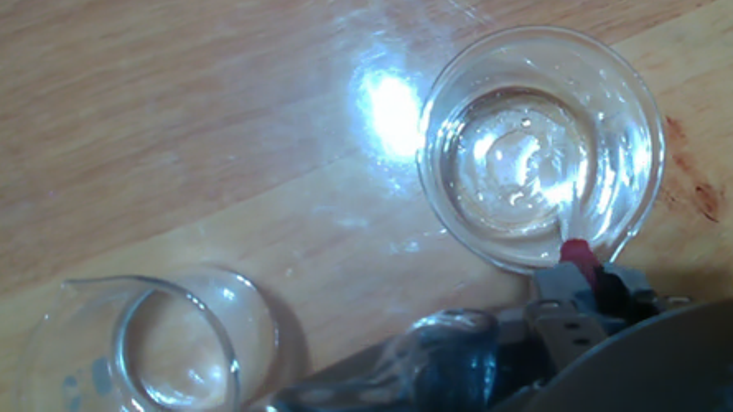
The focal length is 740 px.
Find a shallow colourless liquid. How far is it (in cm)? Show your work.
Pixel: (519, 155)
Edges: (442, 162), (593, 162)
Span in pixels = 593 - 442 = 151 px
Real span ≈ 6.9 cm
Depth = focal length * real span / span in pixels = 740 * 6.9 / 151 = 33.8 cm
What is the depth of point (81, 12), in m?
0.344
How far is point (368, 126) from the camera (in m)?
0.341
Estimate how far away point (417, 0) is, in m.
0.346
